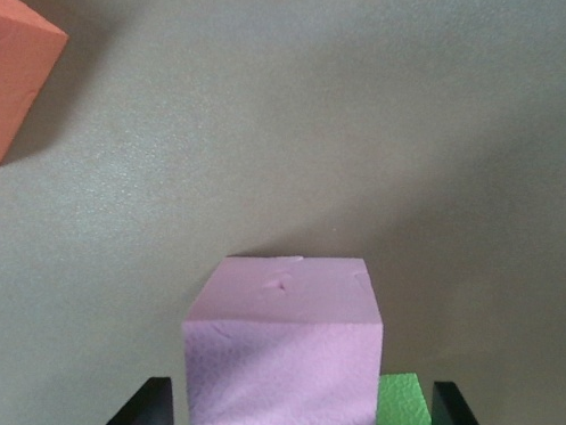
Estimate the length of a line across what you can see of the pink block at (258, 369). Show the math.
Physical size ≈ 5.9 cm
Opposite edges: (187, 369), (378, 369)
Size in the image = 378 − 187 = 191 px
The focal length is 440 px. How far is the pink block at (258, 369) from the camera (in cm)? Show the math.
Depth = focal length × physical size ÷ size in the image = 440 × 5.9 ÷ 191 = 13.6 cm
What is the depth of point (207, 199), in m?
0.18
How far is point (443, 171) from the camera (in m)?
0.18
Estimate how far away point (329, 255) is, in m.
0.19
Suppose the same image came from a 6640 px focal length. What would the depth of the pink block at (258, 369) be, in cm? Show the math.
Depth = focal length × physical size ÷ size in the image = 6640 × 5.9 ÷ 191 = 205.1 cm
